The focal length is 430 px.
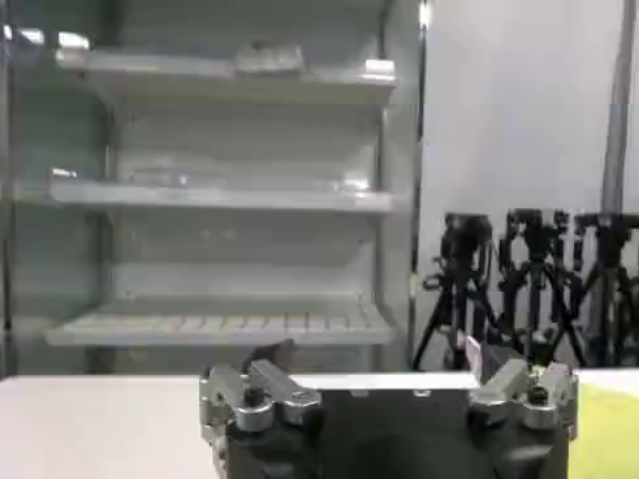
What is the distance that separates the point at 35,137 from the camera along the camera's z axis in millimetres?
1102

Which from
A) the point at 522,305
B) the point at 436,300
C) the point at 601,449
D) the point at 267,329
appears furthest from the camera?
the point at 436,300

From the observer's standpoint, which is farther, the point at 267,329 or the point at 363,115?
the point at 363,115

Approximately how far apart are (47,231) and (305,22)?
1054 mm

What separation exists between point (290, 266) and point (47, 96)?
0.837 metres

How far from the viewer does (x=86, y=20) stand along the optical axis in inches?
52.41

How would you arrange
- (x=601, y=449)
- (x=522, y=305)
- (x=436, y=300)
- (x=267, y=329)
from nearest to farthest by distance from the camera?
(x=601, y=449), (x=267, y=329), (x=522, y=305), (x=436, y=300)

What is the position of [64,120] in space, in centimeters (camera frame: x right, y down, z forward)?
(-69.3, -32.5, 123.4)

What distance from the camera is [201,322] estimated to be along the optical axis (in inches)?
48.97

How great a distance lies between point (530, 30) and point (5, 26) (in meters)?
1.778

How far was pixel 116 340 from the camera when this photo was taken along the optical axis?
1.139 m

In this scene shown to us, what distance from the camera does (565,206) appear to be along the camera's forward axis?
180.8 cm

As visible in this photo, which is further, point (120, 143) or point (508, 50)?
point (508, 50)

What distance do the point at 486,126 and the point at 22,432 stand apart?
5.740 ft

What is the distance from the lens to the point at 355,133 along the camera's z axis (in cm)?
155.9

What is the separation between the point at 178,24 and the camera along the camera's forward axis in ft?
4.963

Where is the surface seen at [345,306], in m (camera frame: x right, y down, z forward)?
(0.089, 0.224, 1.431)

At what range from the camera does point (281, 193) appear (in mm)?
1172

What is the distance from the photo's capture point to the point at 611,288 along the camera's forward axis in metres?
1.345

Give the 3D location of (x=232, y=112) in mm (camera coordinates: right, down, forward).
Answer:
(-298, -440, 1525)

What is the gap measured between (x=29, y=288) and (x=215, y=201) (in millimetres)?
487

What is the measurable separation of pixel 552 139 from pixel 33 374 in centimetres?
198.5

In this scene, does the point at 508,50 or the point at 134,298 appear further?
the point at 508,50
